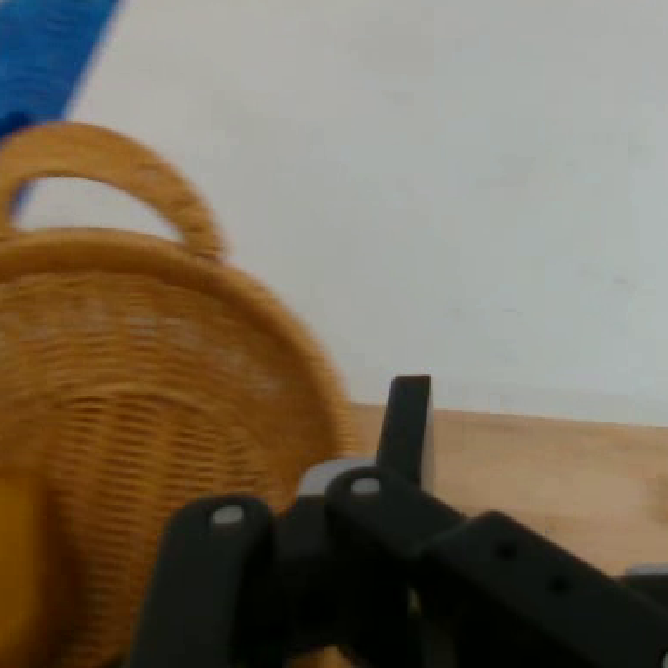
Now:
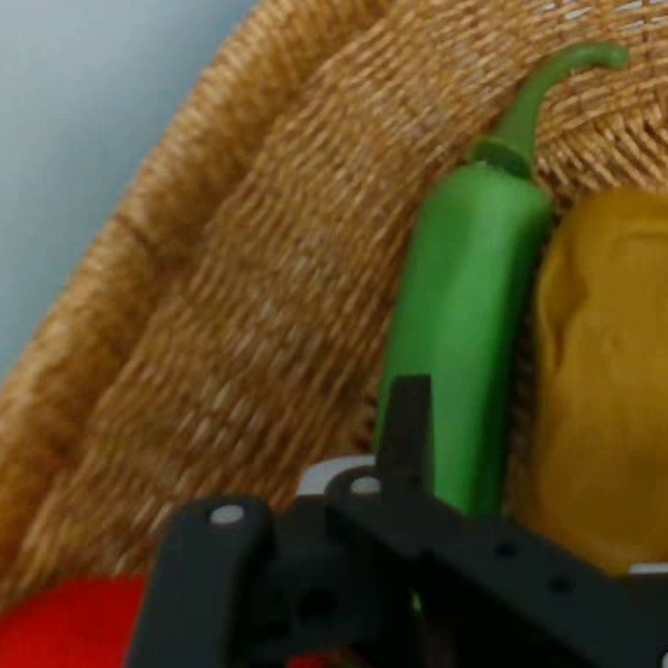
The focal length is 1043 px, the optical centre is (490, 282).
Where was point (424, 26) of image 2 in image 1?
out of view
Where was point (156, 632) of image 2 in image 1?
on the gripper
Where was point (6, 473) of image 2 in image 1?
out of view
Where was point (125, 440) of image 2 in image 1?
out of view
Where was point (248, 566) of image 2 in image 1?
on the gripper
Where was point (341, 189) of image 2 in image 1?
out of view
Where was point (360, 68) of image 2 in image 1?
out of view
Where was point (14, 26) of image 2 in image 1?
out of view
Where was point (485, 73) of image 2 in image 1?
out of view
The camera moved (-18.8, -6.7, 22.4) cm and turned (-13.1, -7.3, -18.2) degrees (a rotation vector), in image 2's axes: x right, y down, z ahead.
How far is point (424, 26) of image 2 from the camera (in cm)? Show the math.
Same point in image 1: out of view, so can't triangulate
Estimated depth ≈ 24.8 cm
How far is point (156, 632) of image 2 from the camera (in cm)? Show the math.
Same point in image 1: it moves with the camera, so can't triangulate
Estimated depth ≈ 10.6 cm
